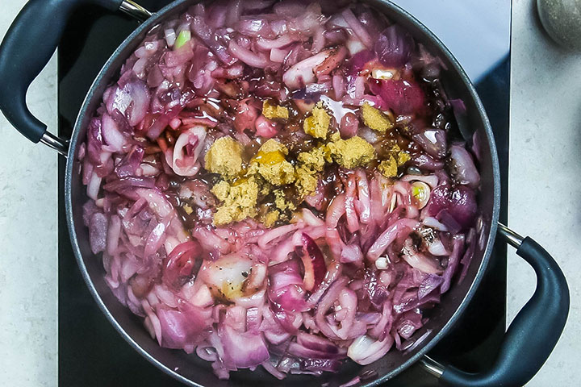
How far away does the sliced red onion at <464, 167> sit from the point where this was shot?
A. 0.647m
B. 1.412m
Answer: A. 0.647m
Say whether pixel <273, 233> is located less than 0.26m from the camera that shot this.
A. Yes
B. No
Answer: B. No
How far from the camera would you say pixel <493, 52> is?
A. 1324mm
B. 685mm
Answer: B. 685mm
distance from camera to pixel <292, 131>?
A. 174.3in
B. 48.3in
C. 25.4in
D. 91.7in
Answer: C. 25.4in
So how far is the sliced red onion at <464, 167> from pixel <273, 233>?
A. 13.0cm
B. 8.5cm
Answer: A. 13.0cm
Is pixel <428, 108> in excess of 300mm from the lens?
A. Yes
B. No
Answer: A. Yes
